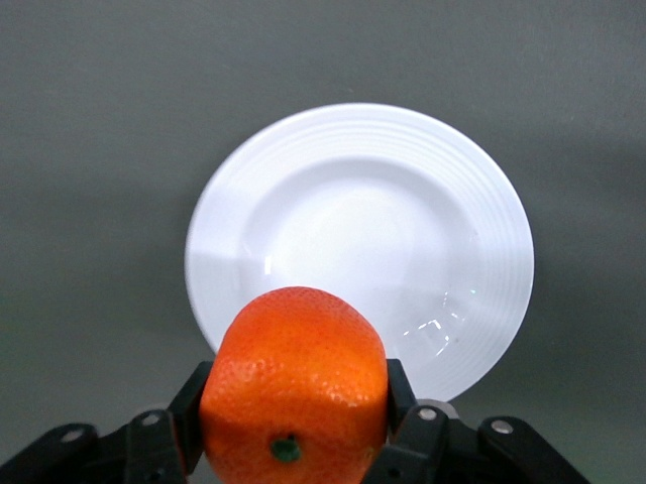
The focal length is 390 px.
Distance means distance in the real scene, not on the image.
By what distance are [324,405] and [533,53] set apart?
236mm

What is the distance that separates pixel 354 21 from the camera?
234mm

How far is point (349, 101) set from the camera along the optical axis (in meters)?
0.249

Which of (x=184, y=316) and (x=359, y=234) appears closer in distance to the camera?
(x=359, y=234)

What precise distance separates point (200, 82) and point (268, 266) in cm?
12.9

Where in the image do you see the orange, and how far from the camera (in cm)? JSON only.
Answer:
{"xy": [294, 387], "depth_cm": 11.6}

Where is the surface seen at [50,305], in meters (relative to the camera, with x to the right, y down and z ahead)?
(-0.222, 0.047, 0.312)

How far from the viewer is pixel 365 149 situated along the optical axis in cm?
23.5

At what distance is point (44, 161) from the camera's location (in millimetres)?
275

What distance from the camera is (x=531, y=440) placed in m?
0.099

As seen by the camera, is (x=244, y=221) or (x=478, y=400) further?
(x=478, y=400)

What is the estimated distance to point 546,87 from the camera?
0.238 meters

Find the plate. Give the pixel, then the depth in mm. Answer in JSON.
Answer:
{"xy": [404, 211], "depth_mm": 257}

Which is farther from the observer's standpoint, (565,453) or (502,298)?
(565,453)

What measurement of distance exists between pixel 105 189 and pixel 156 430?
22.4 cm

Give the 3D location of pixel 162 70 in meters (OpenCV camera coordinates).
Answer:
(-0.106, -0.114, 0.251)

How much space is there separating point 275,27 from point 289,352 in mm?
205

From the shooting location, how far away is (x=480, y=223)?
24.7 cm

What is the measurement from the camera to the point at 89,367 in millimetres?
329
